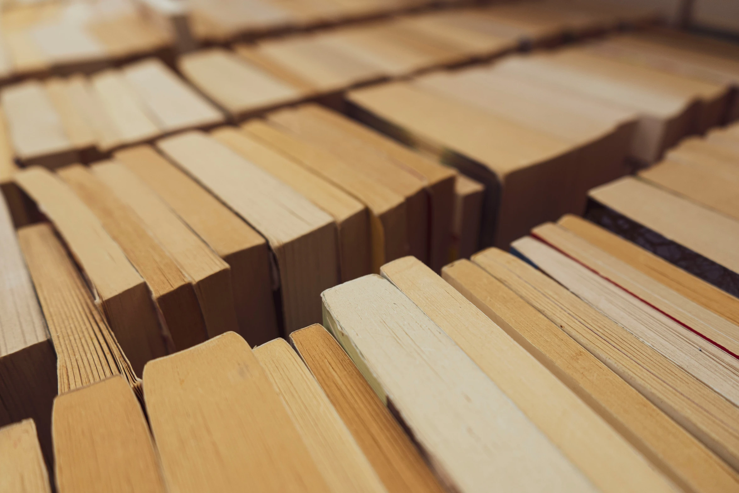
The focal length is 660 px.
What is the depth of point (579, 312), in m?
0.234
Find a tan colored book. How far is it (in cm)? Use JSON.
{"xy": [481, 154], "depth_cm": 32.7}
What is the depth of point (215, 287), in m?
0.254
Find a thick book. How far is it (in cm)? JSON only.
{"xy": [100, 265], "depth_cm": 25.6}
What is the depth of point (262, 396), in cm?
20.5
